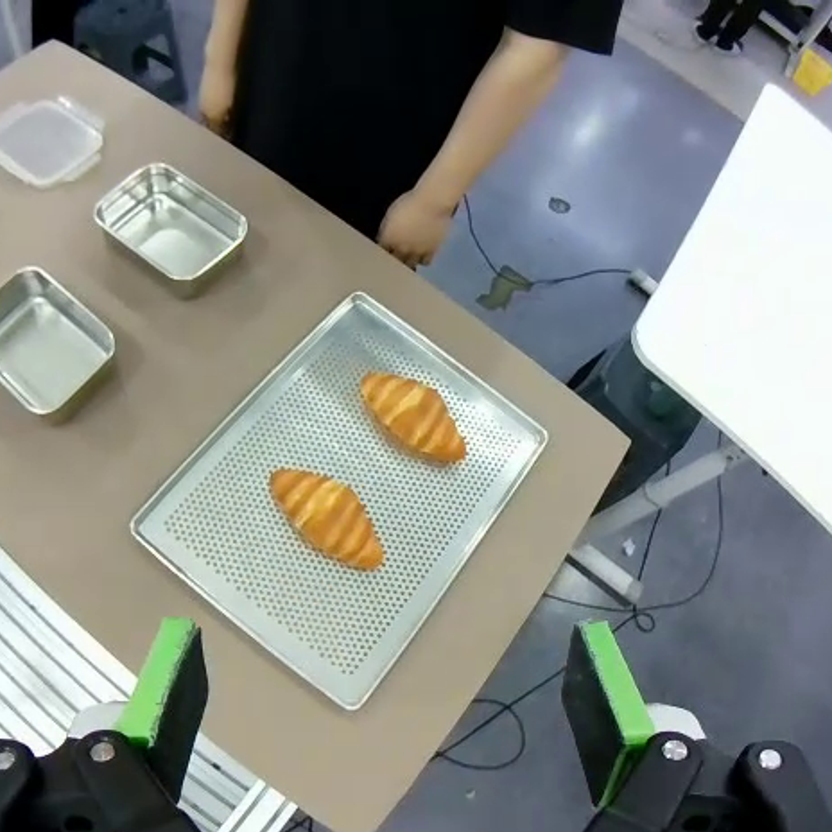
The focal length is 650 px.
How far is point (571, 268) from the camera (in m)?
2.090
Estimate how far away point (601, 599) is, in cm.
166.7
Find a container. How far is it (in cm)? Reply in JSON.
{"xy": [160, 214], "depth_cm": 80.4}
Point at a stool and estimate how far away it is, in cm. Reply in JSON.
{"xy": [115, 31], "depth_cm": 159.9}
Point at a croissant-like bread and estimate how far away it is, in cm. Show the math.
Position in the image: (323, 510)
Endpoints: (292, 470), (372, 567)
Span in pixels = sqrt((372 - 292)^2 + (567 - 470)^2) = 126 px
Real span: about 13.2 cm
Distance from the camera = focal length * real span / span in pixels = 650 * 13.2 / 126 = 68.1 cm
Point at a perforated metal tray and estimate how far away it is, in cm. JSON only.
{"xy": [339, 623], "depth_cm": 66.5}
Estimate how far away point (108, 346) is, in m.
0.699
